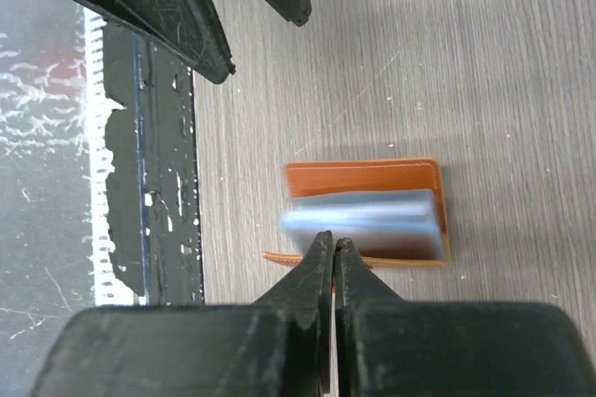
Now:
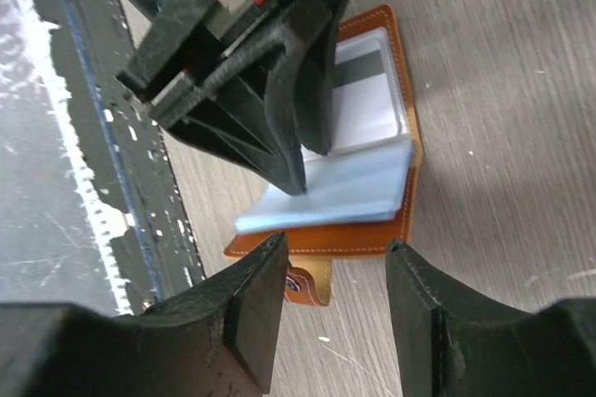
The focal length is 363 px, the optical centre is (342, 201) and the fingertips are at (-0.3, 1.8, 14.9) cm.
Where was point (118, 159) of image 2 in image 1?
[146, 242]
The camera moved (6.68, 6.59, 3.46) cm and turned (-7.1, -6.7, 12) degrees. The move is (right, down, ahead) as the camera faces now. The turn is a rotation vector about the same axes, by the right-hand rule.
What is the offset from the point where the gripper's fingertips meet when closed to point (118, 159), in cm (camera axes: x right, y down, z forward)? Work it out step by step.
Match in image 1: (146, 242)
Lens distortion: small
With the camera's turn undone = (146, 242) rotated by (7.1, 6.7, -12) degrees = (207, 229)
Parallax in x = 207 − 118 = 89 px
Pixels from centre = 207 − 342 = -135 px
Depth = (focal length × move right − pixels from centre × move ahead) ÷ parallax = (363 × 6.68 − (-135) × 3.46) ÷ 89 = (2424.84 − (-467.1)) ÷ 89 = 2891.94 ÷ 89 = 32.5 cm
Right of the camera ≈ -20.2 cm
Down from the camera ≈ -3.8 cm
Offset = (right, down, depth) − fingertips = (-20.2, -3.8, 32.5) − (-0.3, 1.8, 14.9) = (-19.9, -5.6, 17.6) cm
Between the fingers? no
